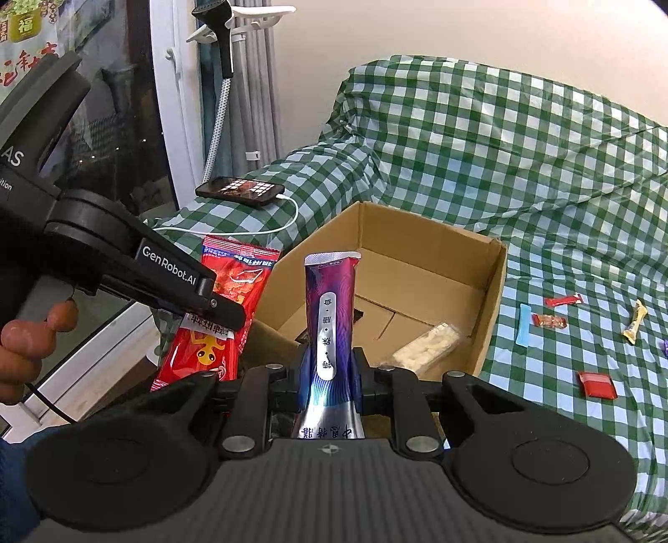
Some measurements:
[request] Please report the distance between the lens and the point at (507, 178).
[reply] The point at (507, 178) is at a depth of 65.9 cm.
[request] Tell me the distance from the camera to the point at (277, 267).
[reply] The picture puts the point at (277, 267) at a depth of 41.5 cm.
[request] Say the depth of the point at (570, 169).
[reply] The estimated depth of the point at (570, 169) from the camera is 56.6 cm.
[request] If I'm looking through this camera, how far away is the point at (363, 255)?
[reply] The depth at the point at (363, 255) is 60.2 cm.
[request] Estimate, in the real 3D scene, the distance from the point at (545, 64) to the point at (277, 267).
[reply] Measured in 3D, the distance from the point at (545, 64) to the point at (277, 267) is 88.5 cm.
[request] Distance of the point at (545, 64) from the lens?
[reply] The distance from the camera to the point at (545, 64) is 54.6 cm.
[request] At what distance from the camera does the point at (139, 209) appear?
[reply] The point at (139, 209) is at a depth of 110.9 cm.
